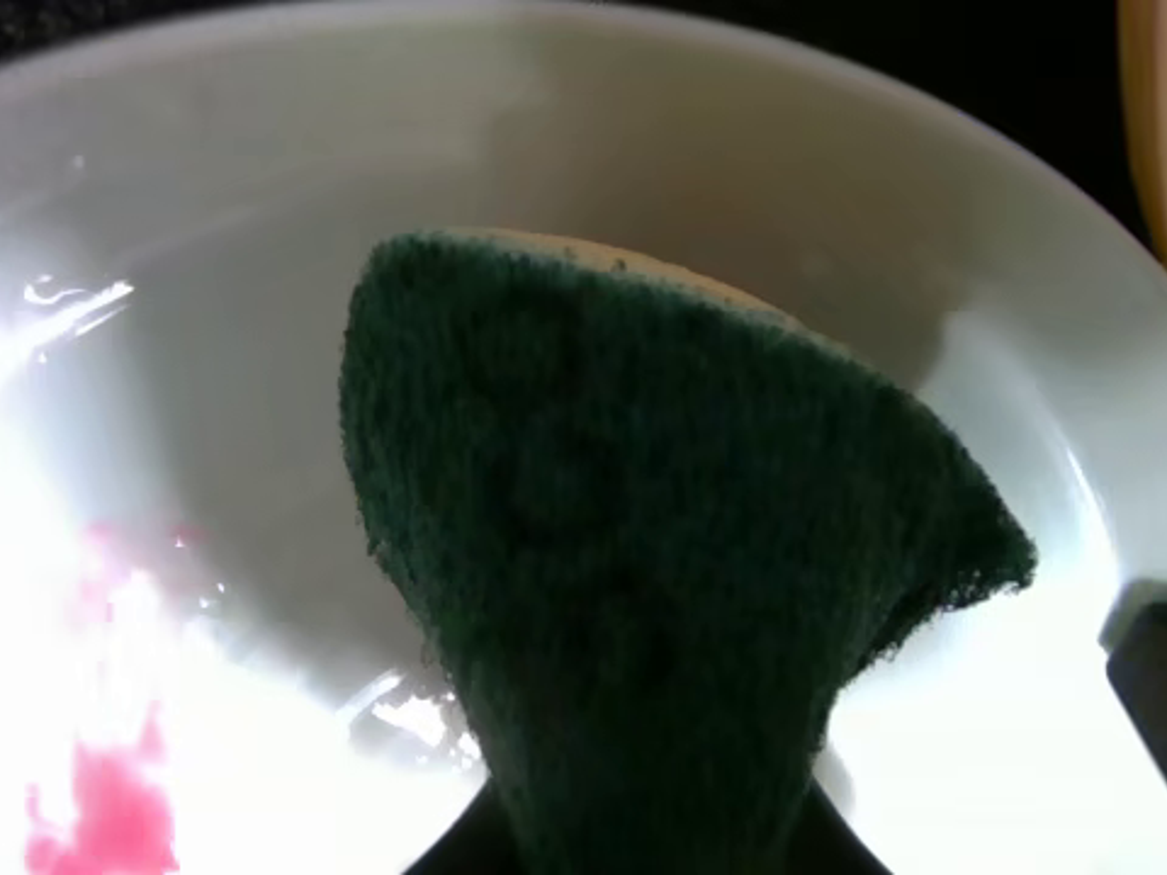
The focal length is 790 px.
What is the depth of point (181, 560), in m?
0.086
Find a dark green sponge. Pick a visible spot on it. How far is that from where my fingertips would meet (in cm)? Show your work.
Where the fingertips would meet: pixel (646, 719), depth ≈ 9.5 cm
Dark green sponge: pixel (677, 514), depth ≈ 6.2 cm
Ahead = object depth - fingertip depth = 6.2 - 9.5 = -3.3 cm
Right of the fingertips ≈ 0.3 cm
Down from the fingertips ≈ -2.8 cm
Total distance = sqrt(ahead^2 + right^2 + down^2) = sqrt((-3.3)^2 + 0.3^2 + (-2.8)^2) = 4.3 cm
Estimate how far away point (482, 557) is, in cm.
6.5
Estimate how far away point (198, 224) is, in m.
0.071
